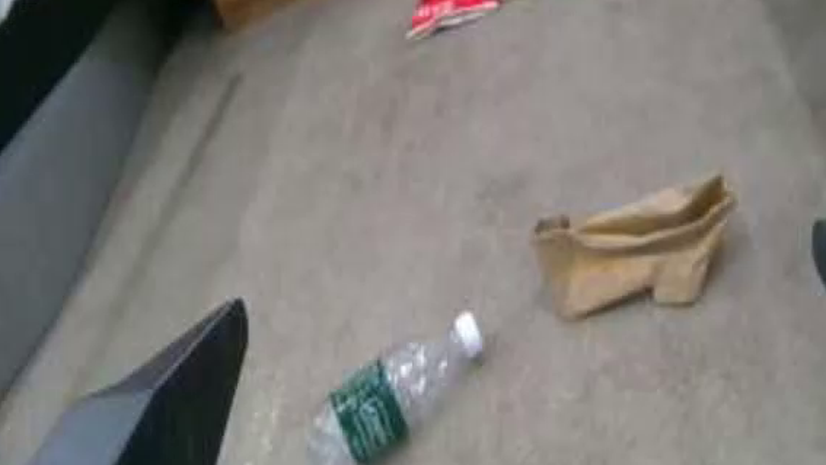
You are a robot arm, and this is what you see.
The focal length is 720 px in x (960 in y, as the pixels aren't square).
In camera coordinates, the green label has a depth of 63.4 cm.
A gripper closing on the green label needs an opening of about 5.4 cm.
